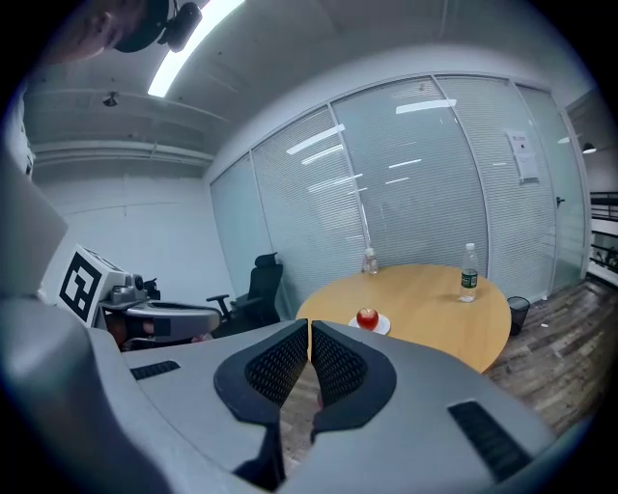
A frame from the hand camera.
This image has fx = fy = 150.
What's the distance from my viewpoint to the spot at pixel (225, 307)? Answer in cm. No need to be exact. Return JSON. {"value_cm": 128}
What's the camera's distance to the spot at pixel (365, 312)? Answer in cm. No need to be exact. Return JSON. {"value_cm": 46}
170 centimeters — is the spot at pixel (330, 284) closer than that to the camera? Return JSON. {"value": true}
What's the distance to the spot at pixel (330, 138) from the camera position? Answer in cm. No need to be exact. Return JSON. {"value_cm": 117}
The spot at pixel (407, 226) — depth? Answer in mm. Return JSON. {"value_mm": 1039}
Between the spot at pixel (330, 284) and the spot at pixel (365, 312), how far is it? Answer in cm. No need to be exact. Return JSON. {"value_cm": 57}
